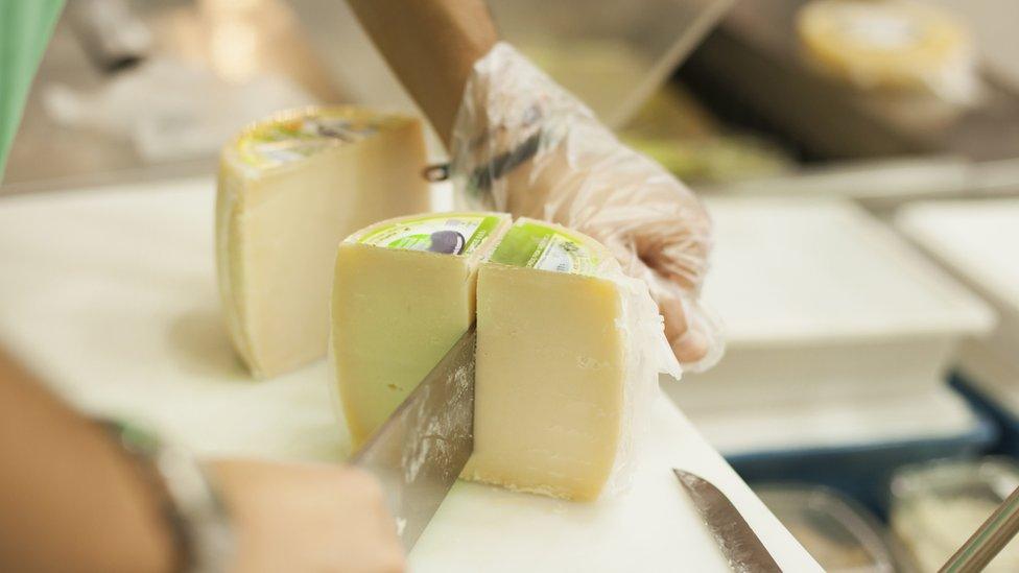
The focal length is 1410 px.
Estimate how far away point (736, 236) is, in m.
1.148
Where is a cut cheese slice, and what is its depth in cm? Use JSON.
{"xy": [559, 363], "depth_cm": 63.4}
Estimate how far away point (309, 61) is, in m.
1.297
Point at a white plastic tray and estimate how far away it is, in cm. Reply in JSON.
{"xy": [824, 313], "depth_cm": 102.8}
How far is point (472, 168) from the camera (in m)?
0.740
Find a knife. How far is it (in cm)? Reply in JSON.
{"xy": [426, 443], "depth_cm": 61.1}
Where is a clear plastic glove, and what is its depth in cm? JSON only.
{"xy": [585, 187], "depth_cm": 70.2}
